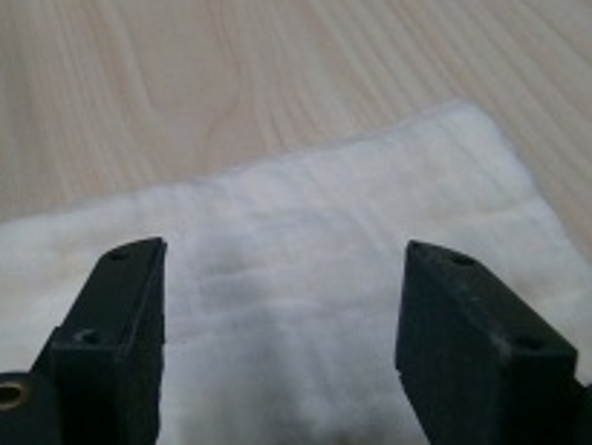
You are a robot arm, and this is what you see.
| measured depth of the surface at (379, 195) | 165 millimetres |
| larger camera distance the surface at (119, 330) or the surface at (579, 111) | the surface at (579, 111) |
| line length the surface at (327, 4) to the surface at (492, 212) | 91 millimetres |
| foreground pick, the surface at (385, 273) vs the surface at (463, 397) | the surface at (463, 397) |
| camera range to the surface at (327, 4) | 208 millimetres |
